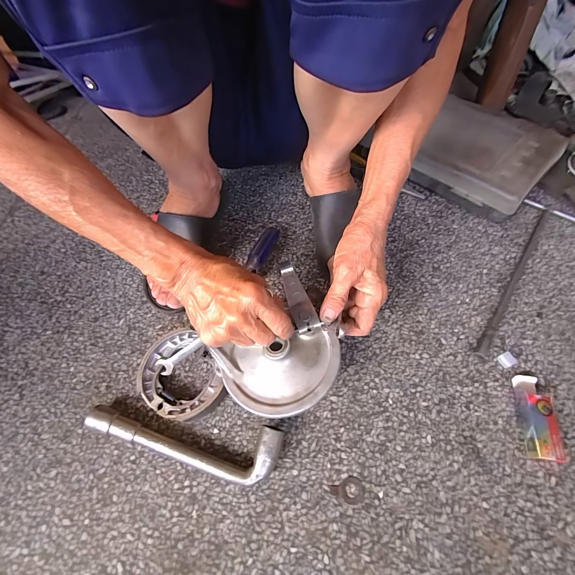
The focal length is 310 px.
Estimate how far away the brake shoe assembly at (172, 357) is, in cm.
36.4
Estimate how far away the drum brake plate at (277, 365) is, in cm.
33.3
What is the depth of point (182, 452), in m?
0.315
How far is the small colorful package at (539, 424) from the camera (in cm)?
32.6
